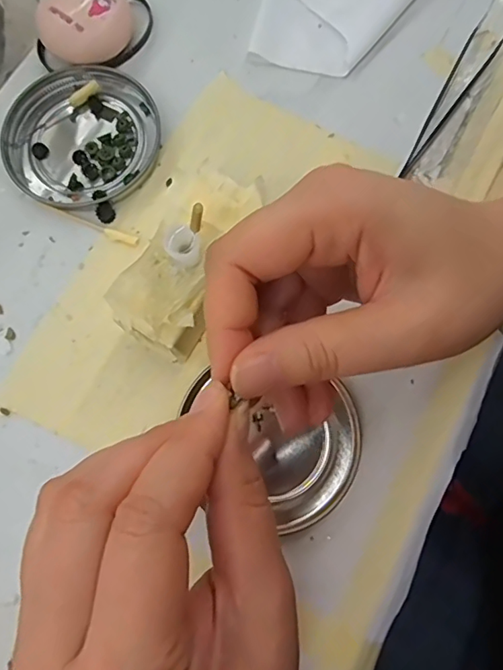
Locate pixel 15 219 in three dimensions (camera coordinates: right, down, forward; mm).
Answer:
(-119, -59, 270)

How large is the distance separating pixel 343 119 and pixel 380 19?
0.063 metres

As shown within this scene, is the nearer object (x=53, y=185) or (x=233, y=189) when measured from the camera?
(x=233, y=189)

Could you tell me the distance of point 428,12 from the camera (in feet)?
0.906

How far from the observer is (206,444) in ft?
0.474

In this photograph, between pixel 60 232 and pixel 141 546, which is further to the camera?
pixel 60 232

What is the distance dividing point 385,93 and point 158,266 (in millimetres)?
155

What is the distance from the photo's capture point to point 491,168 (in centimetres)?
25.3

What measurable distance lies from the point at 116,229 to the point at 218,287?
0.128 metres

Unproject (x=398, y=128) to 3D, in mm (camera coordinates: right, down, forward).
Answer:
(76, -108, 262)

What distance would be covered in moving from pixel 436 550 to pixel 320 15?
1.238 ft

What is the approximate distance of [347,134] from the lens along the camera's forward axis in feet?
0.869

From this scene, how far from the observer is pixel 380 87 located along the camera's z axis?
269mm

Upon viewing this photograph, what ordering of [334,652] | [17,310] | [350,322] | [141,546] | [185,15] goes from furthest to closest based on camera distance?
1. [185,15]
2. [17,310]
3. [334,652]
4. [350,322]
5. [141,546]

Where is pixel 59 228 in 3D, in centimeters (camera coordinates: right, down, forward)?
(-9.6, -5.4, 26.8)

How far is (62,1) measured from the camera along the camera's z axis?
0.874 feet

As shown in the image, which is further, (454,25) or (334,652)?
(454,25)

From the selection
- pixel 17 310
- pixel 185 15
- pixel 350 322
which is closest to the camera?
pixel 350 322

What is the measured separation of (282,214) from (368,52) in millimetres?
173

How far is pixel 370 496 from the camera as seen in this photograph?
9.34 inches

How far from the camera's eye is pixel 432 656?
375mm

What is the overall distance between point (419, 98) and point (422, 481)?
19.3 centimetres

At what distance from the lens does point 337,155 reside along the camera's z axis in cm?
26.3
